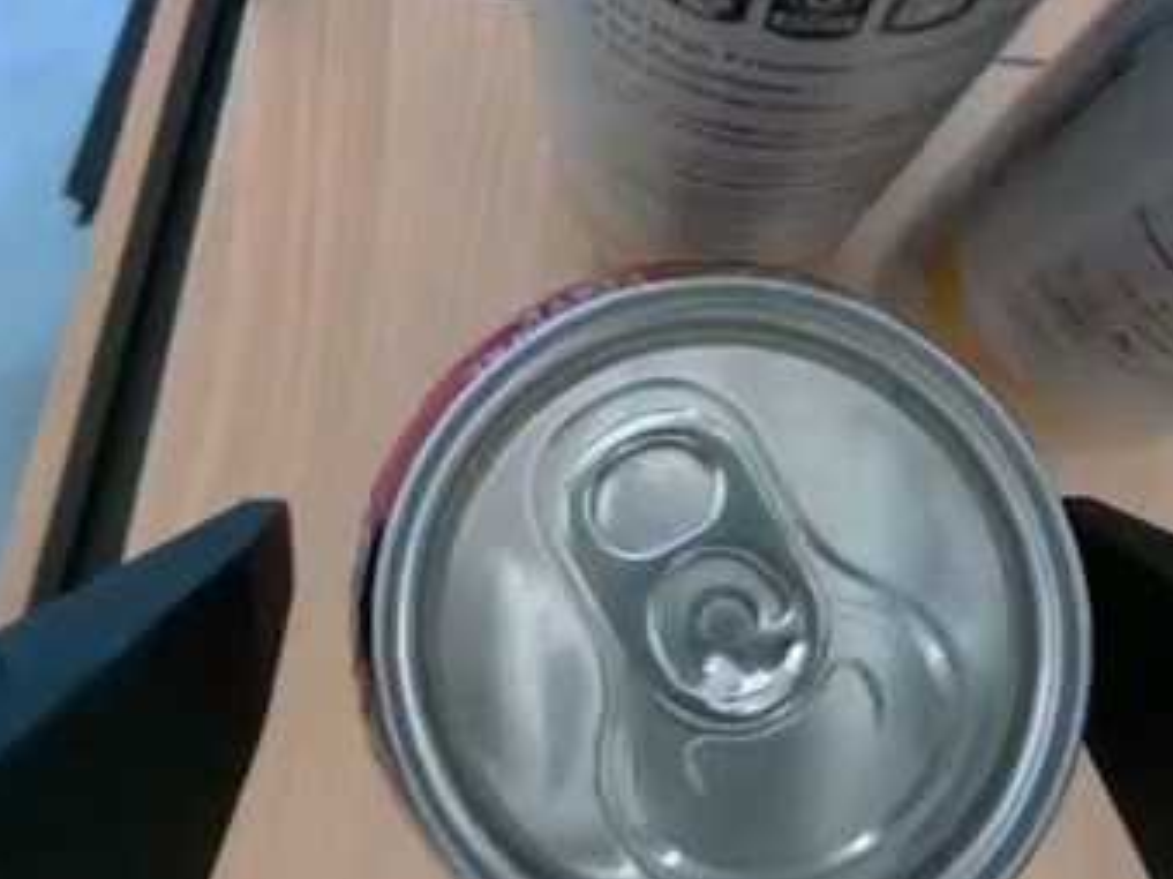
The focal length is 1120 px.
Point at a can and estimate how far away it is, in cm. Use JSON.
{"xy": [724, 621], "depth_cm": 8.4}
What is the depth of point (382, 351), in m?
0.218
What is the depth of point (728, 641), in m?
0.084
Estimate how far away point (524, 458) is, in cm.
8.6
